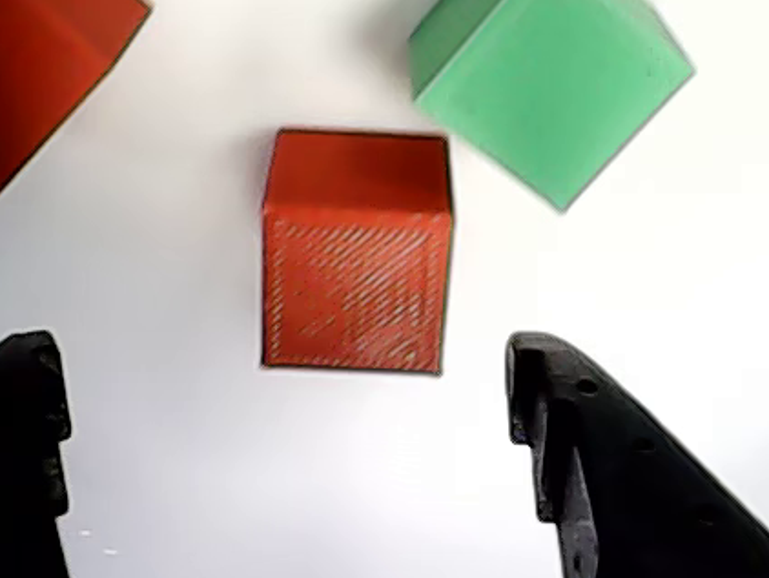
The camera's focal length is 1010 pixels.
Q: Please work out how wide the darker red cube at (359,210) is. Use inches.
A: 0.8in
